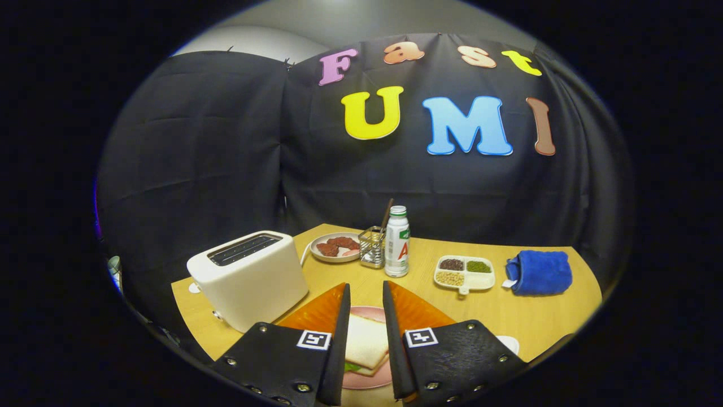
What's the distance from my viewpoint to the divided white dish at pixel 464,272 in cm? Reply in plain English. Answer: 40.2 cm from the camera.
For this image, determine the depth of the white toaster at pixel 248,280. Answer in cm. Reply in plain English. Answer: Roughly 23.6 cm.
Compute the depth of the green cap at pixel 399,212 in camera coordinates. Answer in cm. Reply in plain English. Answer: The camera is 41.7 cm from the green cap at pixel 399,212.
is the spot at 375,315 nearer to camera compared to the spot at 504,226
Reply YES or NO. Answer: YES
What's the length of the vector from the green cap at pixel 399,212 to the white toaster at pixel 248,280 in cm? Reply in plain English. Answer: Looks like 34.4 cm.
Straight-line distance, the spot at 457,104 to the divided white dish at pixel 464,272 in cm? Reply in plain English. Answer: I'd say 74.5 cm.
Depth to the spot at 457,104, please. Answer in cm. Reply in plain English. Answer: Approximately 59.7 cm.
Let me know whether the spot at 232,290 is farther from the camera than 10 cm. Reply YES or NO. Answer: YES
